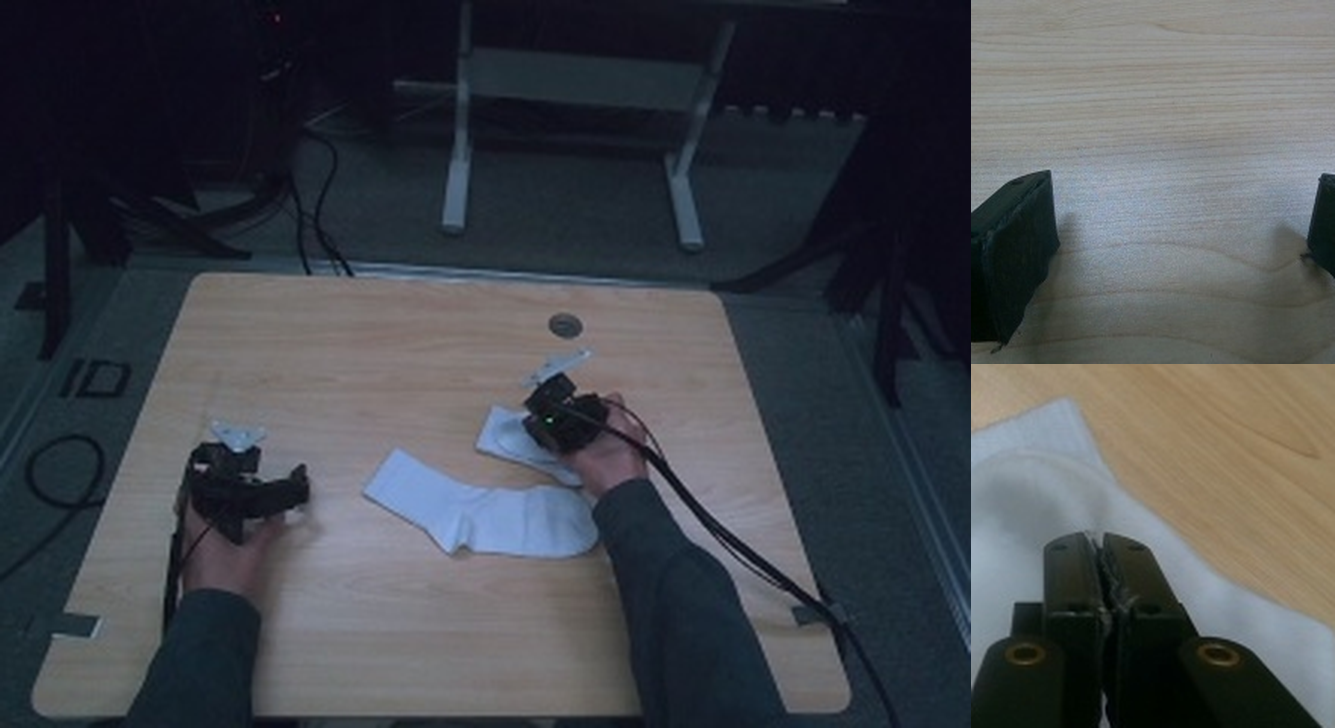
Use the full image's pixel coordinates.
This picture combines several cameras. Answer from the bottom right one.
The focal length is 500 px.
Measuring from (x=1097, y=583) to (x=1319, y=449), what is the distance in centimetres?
12.0

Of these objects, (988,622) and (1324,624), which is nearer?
(988,622)

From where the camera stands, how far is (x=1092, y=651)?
0.08m

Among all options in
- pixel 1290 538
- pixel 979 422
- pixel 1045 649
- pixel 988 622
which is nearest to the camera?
pixel 1045 649

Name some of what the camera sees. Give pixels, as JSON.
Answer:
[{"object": "small sock", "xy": [995, 510]}]

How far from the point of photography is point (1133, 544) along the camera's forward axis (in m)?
0.10

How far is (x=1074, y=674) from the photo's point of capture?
76 mm

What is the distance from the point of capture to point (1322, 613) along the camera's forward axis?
0.528 ft

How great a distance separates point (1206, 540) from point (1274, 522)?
0.079ft

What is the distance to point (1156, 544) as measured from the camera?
5.76 inches

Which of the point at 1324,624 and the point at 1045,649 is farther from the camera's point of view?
the point at 1324,624

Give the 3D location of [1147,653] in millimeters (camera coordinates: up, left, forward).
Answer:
(-17, 1, 77)

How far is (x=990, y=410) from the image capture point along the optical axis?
0.15m

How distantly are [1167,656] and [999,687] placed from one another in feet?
0.09

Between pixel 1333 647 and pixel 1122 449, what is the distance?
0.280ft

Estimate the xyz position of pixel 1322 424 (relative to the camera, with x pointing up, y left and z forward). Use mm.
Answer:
(41, -55, 185)

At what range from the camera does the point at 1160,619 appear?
0.251ft

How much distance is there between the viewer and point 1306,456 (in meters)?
0.18
